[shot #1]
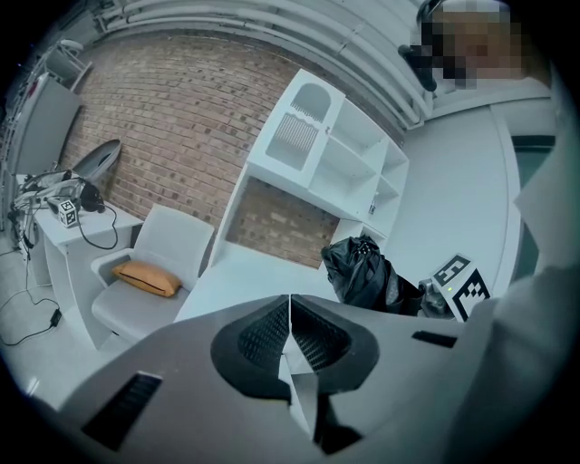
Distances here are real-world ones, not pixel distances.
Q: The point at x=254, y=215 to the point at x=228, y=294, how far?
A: 53.4cm
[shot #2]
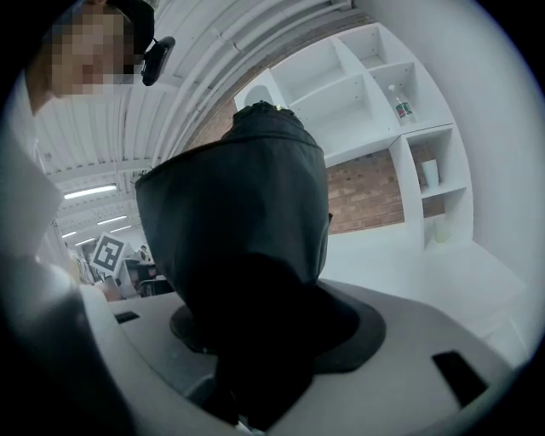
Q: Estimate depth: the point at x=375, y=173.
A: 65.0cm
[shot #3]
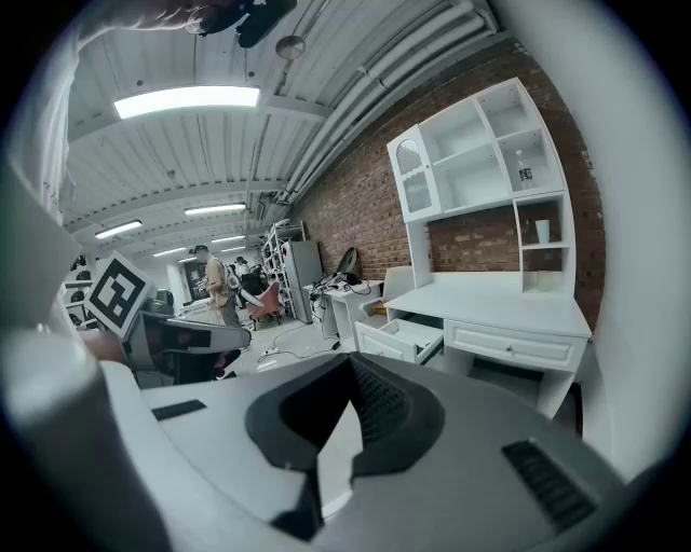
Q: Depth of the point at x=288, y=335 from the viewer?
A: 250.8cm
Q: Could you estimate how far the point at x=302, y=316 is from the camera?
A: 293.7cm
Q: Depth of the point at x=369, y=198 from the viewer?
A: 179.4cm
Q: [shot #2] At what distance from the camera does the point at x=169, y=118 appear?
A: 107.8cm
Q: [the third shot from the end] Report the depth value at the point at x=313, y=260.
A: 106.7cm
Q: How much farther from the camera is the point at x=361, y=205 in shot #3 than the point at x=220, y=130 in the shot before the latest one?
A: 68.3cm
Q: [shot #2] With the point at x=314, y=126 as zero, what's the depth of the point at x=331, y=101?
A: -17.3cm
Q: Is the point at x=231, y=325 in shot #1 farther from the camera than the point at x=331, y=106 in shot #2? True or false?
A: False
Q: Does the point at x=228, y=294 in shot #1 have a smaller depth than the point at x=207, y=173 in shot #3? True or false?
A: True
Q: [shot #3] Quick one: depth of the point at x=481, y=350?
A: 55.1cm
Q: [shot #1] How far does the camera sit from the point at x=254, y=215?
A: 87.4cm
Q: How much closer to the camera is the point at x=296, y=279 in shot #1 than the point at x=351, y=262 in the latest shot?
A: 124.1cm
